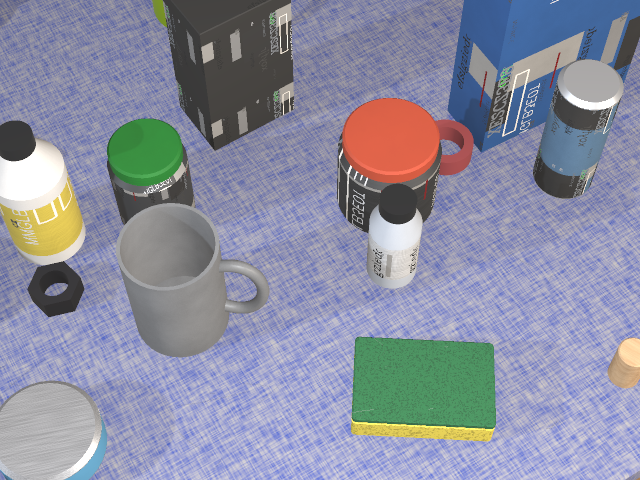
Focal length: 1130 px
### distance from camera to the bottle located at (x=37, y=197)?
89.2 centimetres.

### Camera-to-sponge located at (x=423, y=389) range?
87.6 centimetres.

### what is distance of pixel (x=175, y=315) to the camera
86.6 centimetres.

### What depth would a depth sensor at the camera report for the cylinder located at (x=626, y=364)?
87.9 centimetres.

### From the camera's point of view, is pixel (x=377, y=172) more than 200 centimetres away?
No.

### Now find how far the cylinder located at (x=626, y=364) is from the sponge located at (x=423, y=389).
15.9 centimetres.

